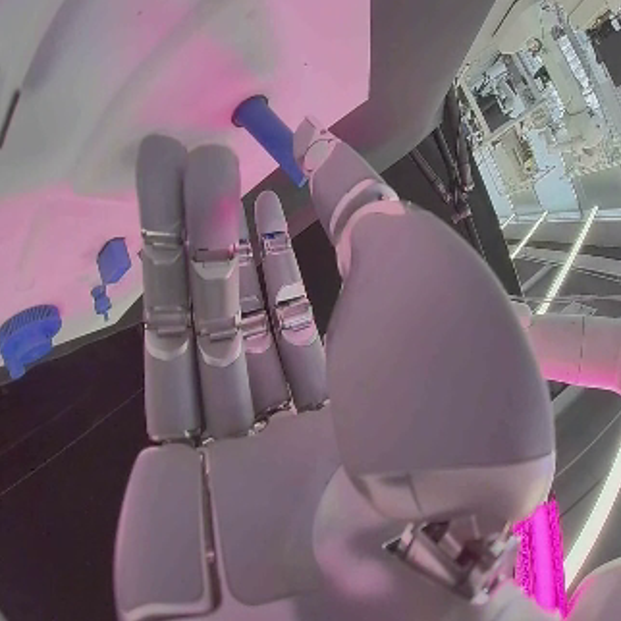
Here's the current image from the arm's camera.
[request] quick q: the blue peg seen at (267, 134) under 160 mm from the cam? True or false? (Use "n/a" if it's out of view.)
[reply] true
[request] Which is farther away in this picture, the spot at pixel (193, 114) or the spot at pixel (261, 172)?
[reply] the spot at pixel (261, 172)
[request] What's the length of the vector from the spot at pixel (270, 78) to the spot at pixel (438, 16)? No need to be exact.
[reply] 142 mm
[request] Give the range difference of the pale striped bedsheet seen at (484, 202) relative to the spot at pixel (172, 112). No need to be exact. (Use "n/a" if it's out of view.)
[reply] n/a
